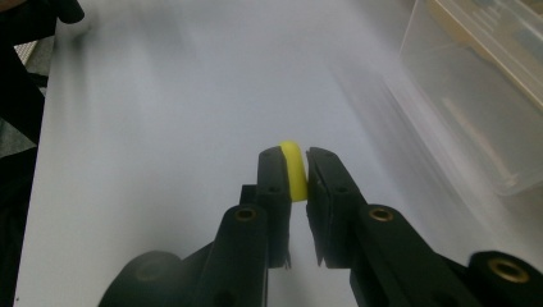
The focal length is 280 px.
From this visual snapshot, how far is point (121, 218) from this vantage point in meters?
0.197

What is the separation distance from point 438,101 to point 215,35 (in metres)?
0.208

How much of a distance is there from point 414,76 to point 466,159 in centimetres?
7.8

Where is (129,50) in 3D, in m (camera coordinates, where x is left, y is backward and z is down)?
(0.142, -0.278, -0.103)

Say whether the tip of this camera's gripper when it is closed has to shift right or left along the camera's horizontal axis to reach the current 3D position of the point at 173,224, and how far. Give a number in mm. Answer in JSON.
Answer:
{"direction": "left", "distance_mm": 76}

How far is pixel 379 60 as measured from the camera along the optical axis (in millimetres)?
236

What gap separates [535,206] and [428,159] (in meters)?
0.064

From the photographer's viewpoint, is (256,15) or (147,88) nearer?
(147,88)

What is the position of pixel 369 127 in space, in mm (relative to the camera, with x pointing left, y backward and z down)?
(-73, -207, -19)

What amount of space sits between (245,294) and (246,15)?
11.40 inches

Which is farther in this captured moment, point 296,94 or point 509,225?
point 296,94

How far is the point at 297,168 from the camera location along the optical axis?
0.299 ft

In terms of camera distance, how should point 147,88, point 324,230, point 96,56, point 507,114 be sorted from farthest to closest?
point 96,56 > point 147,88 > point 507,114 > point 324,230

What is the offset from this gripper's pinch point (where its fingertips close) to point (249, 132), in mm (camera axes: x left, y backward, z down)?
(26, -105, -23)

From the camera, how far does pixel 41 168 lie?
0.737 ft

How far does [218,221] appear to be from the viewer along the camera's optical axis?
187mm

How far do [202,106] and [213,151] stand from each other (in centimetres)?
4.6

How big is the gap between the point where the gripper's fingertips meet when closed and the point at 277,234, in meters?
0.041

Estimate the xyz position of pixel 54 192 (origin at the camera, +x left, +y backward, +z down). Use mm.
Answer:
(167, -213, 31)

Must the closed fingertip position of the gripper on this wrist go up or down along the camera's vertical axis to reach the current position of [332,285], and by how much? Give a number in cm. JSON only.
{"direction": "down", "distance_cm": 7.1}

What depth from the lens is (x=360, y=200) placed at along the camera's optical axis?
7.4cm

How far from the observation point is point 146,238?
0.188 m

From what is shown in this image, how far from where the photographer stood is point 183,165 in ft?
0.690

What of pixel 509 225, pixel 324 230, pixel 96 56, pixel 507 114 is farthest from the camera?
pixel 96 56

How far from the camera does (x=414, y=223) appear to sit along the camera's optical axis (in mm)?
172

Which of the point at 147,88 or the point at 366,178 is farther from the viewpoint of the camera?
the point at 147,88
